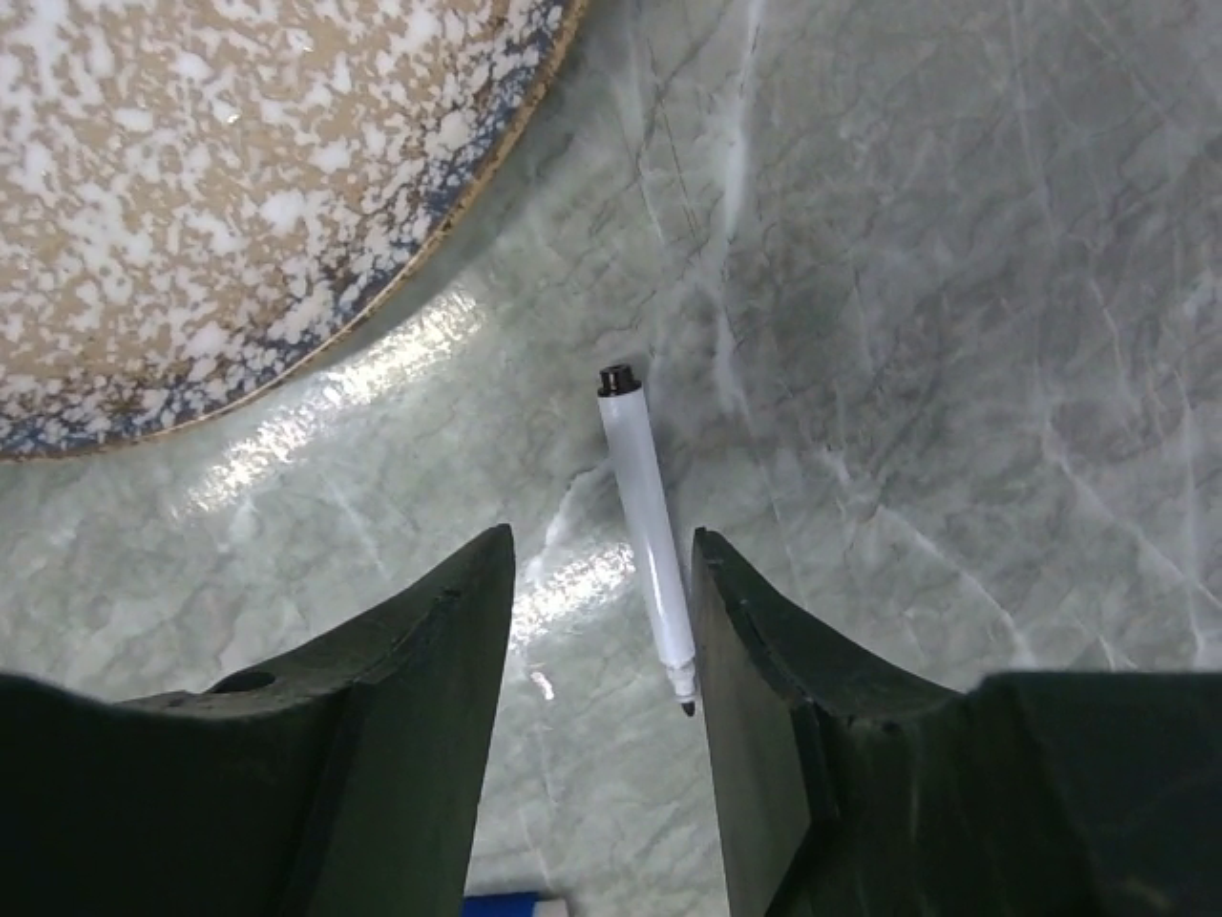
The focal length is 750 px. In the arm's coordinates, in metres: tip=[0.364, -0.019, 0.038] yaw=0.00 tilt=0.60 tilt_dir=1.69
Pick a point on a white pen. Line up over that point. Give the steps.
White pen: at (621, 396)
Where the gripper would land: (613, 502)
Error right in the image ≈ 0.003 m
Error up in the image ≈ 0.027 m
Image right, in the arm's axes = (cos(yaw), sin(yaw)) = (cos(0.00), sin(0.00)) = (1.000, 0.000)
Image up, in the arm's axes = (-sin(yaw), cos(yaw)) = (0.000, 1.000)
Move = error right × image right + error up × image up = 0.003 × (1.000, 0.000) + 0.027 × (0.000, 1.000) = (0.003, 0.027) m
Goal = tip + move = (0.364, -0.019) + (0.003, 0.027) = (0.367, 0.008) m
Length of the move = √(0.003² + 0.027²) = 0.027 m
Already lined up (within 0.02 m)? 0.027 ≥ 0.02, so no
